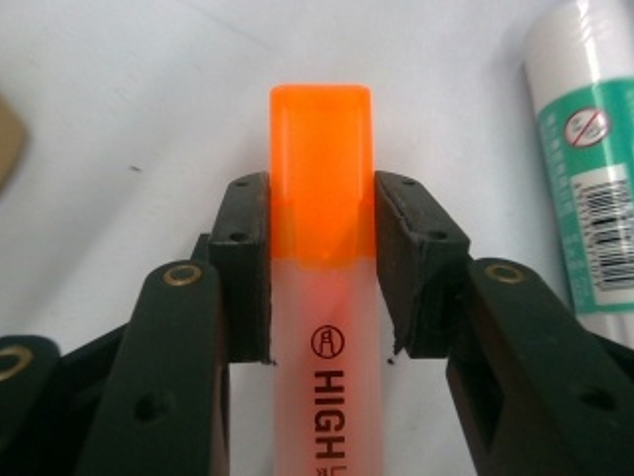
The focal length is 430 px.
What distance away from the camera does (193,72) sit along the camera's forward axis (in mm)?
138

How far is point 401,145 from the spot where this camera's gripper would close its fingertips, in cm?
4.3

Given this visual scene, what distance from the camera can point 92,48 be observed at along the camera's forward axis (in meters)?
0.139

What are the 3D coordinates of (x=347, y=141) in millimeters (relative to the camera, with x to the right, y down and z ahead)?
(7, -21, 95)

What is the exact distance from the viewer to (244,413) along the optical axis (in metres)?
0.114

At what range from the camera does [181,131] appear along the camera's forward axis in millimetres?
133

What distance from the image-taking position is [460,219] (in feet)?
0.421

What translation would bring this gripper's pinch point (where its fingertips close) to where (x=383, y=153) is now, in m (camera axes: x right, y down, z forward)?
(0.020, -0.021, 0.025)

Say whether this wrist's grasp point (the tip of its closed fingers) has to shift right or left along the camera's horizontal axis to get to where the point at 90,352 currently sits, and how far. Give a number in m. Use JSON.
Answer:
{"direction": "left", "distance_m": 0.035}

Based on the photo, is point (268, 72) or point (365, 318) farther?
point (268, 72)

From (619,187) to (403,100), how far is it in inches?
2.50

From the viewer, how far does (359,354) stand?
0.098 m

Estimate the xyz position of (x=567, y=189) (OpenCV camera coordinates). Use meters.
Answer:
(0.066, -0.013, 0.115)

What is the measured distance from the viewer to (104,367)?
6.6cm

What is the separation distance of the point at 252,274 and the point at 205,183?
0.199 feet

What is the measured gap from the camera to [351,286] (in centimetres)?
9.7

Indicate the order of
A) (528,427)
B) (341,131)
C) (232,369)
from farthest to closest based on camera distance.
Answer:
(232,369) > (341,131) > (528,427)

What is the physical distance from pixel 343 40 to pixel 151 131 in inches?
2.71

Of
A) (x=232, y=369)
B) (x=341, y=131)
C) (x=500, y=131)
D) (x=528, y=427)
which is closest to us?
(x=528, y=427)

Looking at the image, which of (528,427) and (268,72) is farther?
(268,72)

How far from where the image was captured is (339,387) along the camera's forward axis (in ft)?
0.322

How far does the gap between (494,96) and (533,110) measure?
0.51 inches

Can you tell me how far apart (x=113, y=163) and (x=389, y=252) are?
9.1cm

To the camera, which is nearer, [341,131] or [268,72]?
[341,131]

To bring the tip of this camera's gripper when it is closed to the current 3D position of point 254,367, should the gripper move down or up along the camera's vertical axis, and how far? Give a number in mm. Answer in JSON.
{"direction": "down", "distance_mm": 40}

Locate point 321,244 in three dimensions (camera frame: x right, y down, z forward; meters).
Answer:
(0.001, 0.002, 0.096)
